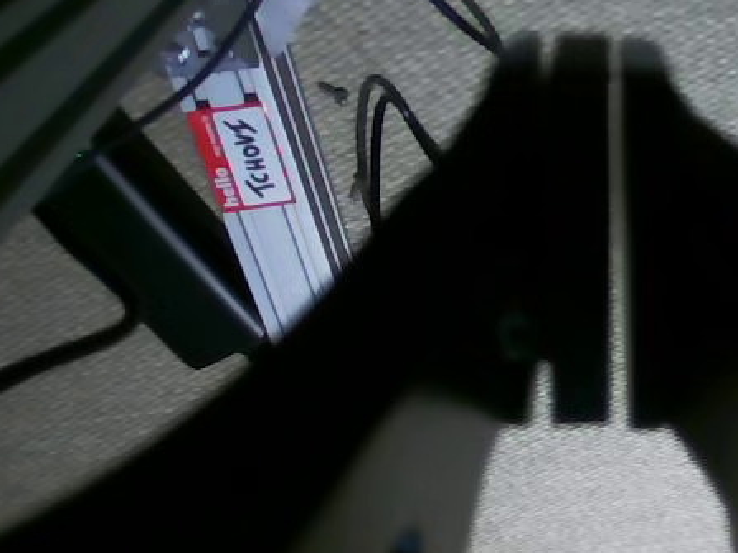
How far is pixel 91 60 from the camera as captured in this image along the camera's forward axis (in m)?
0.362

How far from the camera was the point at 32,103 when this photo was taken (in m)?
0.332

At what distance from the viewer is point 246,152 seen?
561 mm

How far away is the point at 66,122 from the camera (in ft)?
1.153

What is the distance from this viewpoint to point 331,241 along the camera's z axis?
61.5 centimetres

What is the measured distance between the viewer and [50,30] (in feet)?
1.107
